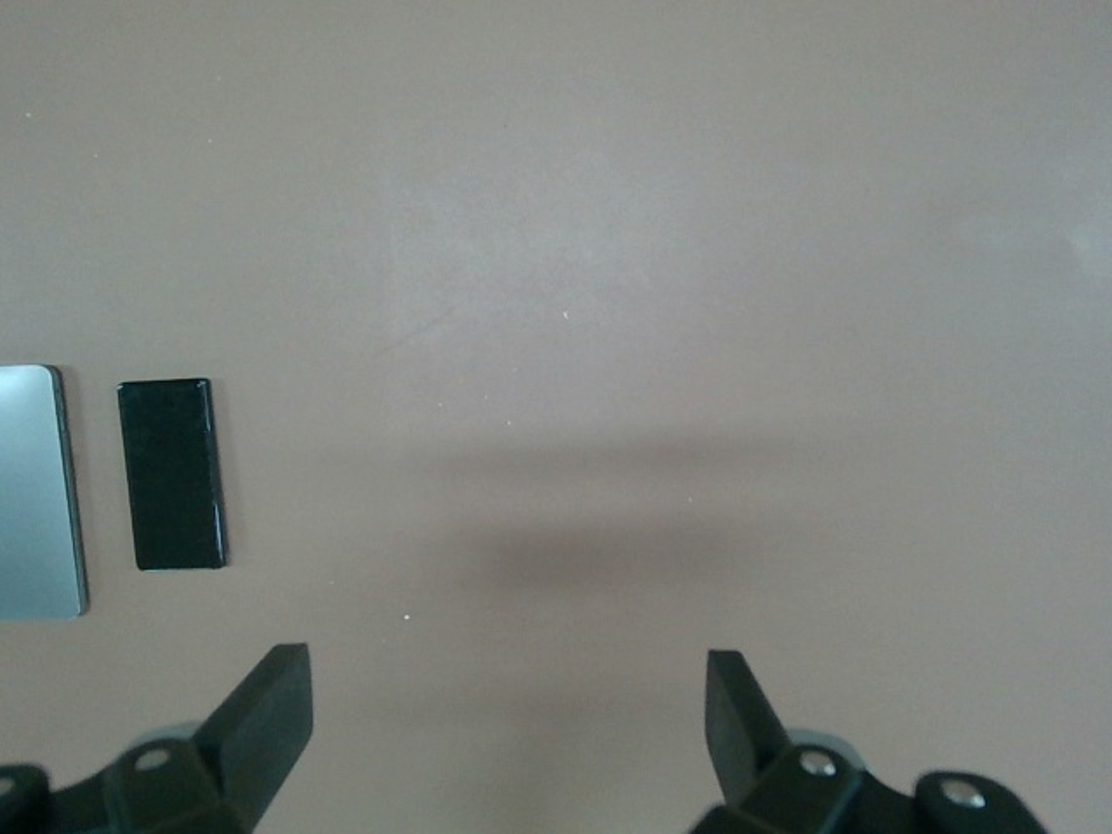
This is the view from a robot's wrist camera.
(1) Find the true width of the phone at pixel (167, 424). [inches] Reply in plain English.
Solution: The phone at pixel (167, 424) has a width of 3.0 in.
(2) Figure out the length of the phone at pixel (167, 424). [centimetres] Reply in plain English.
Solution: The real-world length of the phone at pixel (167, 424) comes to approximately 15.3 cm.
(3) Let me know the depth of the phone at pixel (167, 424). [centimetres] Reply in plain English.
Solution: The phone at pixel (167, 424) lies at roughly 54.0 cm from the camera.
